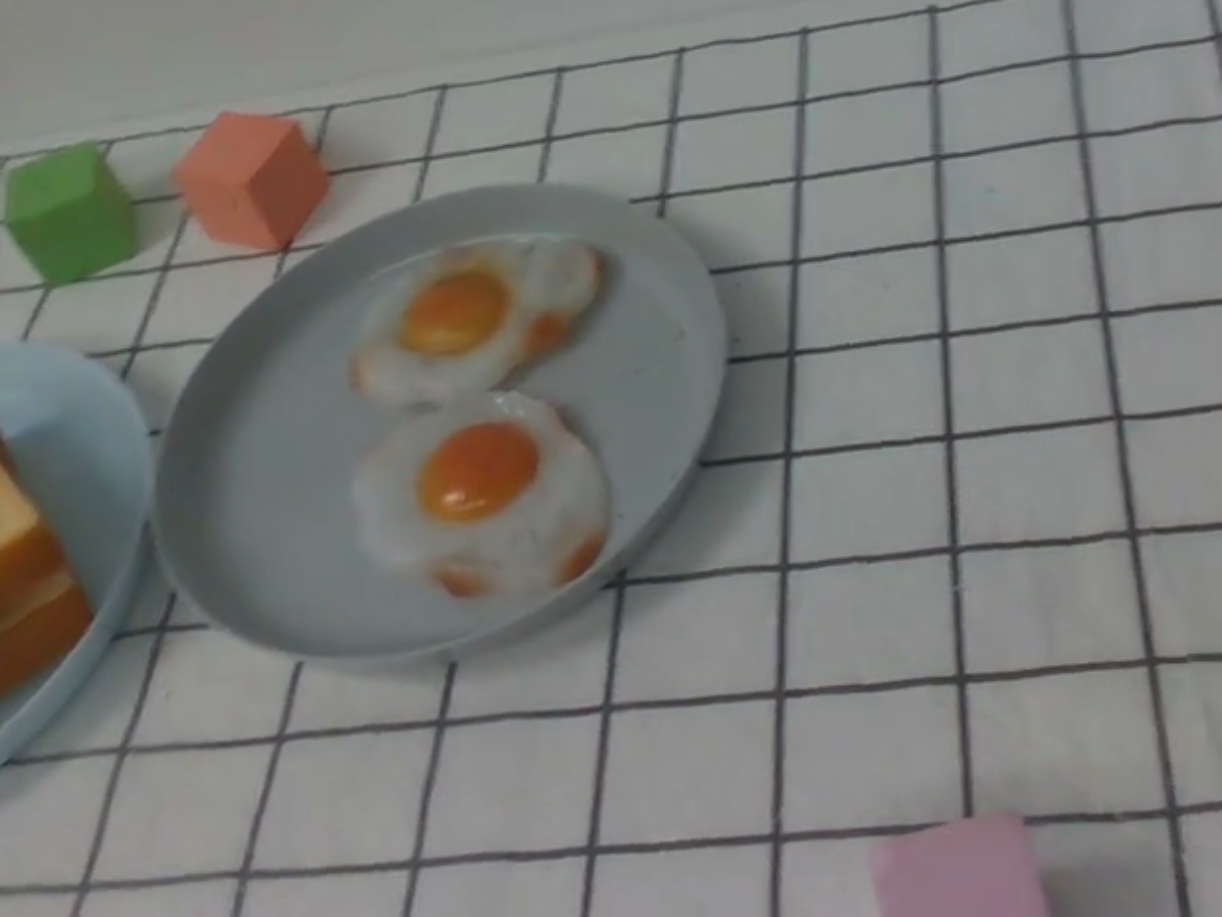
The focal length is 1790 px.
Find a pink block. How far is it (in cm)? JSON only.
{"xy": [975, 854], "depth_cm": 39.6}
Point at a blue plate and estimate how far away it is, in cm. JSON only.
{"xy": [60, 405], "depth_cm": 62.0}
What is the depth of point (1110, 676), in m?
0.46
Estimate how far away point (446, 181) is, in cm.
66.3
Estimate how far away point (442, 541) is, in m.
0.54
